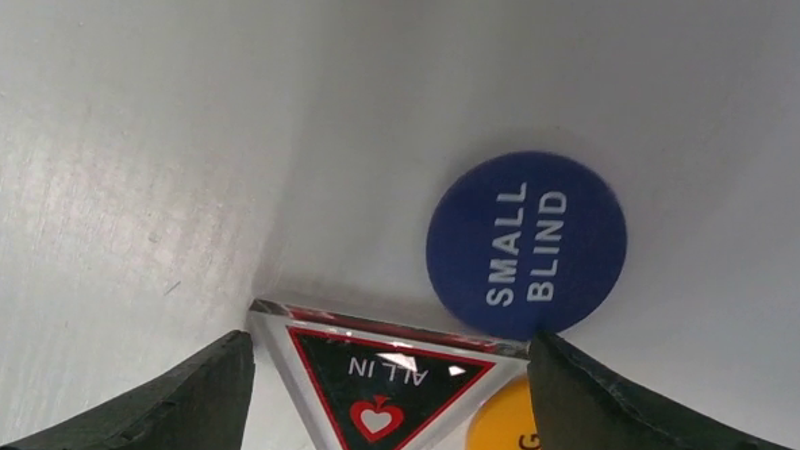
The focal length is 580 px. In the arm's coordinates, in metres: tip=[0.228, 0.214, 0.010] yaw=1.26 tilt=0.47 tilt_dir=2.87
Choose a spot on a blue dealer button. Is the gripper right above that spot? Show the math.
Blue dealer button: at (529, 225)
Where the gripper would land: (390, 339)
Error right in the image: about 0.033 m
Error up in the image: about 0.032 m
Image right, in the arm's axes = (cos(yaw), sin(yaw)) = (cos(1.26), sin(1.26)) = (0.306, 0.952)
Image up, in the arm's axes = (-sin(yaw), cos(yaw)) = (-0.952, 0.306)
Move = error right * image right + error up * image up = 0.033 * (0.306, 0.952) + 0.032 * (-0.952, 0.306) = (-0.020, 0.041) m
Goal = tip + move = (0.228, 0.214) + (-0.020, 0.041) = (0.208, 0.255) m
Distance to move = sqrt((-0.020)^2 + 0.041^2) = 0.046 m
Lined up (within 0.02 m)? 0.046 >= 0.02, so no
